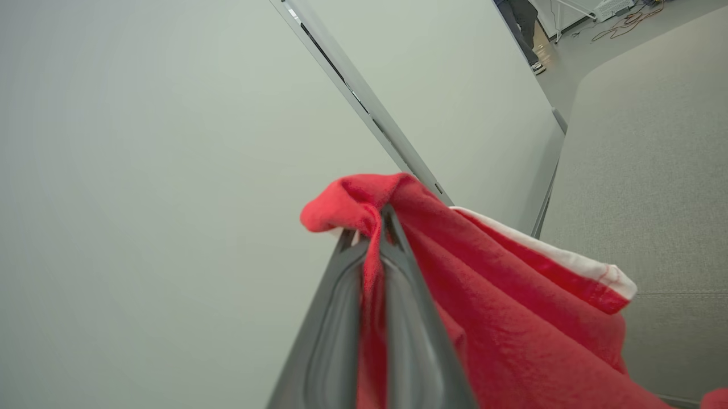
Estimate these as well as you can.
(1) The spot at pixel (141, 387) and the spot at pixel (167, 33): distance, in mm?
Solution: roughly 517 mm
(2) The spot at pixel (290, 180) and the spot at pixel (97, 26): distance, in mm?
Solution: roughly 361 mm
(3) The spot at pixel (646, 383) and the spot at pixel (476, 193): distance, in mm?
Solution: roughly 534 mm
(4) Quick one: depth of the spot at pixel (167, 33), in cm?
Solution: It's roughly 43.2 cm from the lens.
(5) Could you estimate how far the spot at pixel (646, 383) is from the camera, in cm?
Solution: Approximately 40.3 cm.
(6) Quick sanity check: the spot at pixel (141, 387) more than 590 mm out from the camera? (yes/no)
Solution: no
